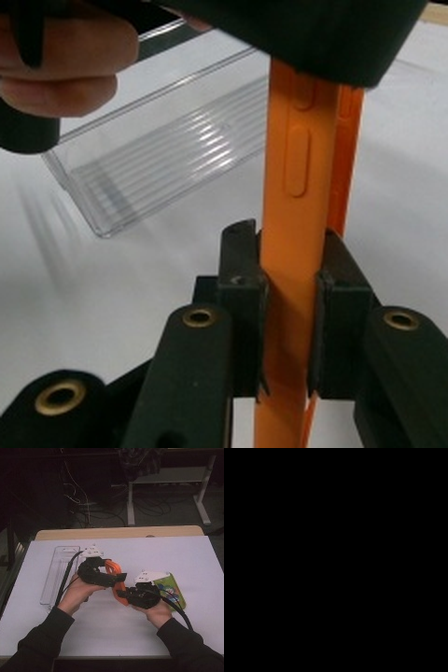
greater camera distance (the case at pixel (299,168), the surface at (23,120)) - the surface at (23,120)
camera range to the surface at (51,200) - 30.8 cm
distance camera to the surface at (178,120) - 35.2 cm
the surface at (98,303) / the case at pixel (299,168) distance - 18.5 cm
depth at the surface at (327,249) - 8.8 cm
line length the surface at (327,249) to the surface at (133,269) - 17.0 cm
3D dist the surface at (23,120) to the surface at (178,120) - 19.5 cm
